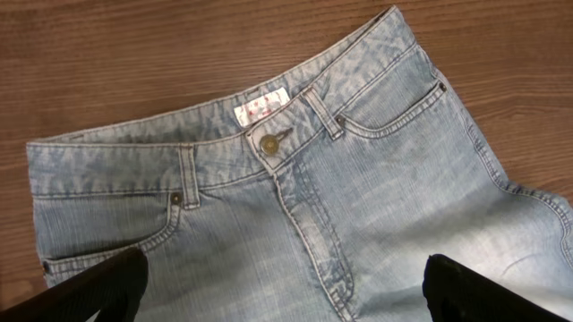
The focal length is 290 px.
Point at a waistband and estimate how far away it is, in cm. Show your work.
Pixel: (185, 150)
Opposite edges: (51, 197), (384, 72)
Apparent span = sqrt((384 - 51)^2 + (197 - 72)^2) = 356 px
Actual span: about 31.1 cm
Distance = focal length * actual span / apparent span = 290 * 31.1 / 356 = 25.3 cm
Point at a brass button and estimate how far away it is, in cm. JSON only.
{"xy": [269, 142], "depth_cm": 26.1}
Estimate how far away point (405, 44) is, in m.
0.284
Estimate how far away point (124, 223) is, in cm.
24.1
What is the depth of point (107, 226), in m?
0.238
